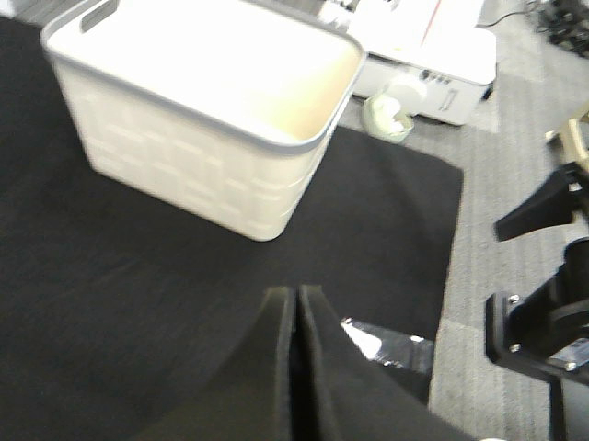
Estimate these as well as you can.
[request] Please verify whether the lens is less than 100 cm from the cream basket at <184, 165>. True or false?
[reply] True.
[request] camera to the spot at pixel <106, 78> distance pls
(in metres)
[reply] 0.492 m.
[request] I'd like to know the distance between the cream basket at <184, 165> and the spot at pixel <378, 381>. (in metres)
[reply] Around 0.515 m, point to point.
